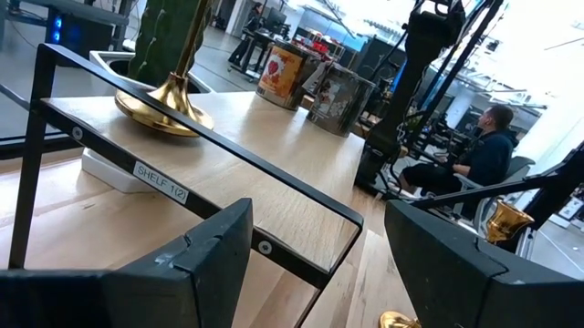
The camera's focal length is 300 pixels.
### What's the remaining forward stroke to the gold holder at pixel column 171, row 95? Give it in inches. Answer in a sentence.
The forward offset of the gold holder at pixel column 171, row 95 from the gripper's fingertips along the gripper's pointing direction is 5.0in.

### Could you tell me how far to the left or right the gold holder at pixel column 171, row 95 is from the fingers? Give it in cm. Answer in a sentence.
With respect to the gripper tips, the lateral displacement of the gold holder at pixel column 171, row 95 is 10.3cm left.

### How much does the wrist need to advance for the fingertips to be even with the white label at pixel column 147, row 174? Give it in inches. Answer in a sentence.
Projected onto the approach axis, the distance from the fingertips to the white label at pixel column 147, row 174 comes to 2.3in.

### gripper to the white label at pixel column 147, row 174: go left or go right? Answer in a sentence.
From the hand's current position, the white label at pixel column 147, row 174 is to the left.

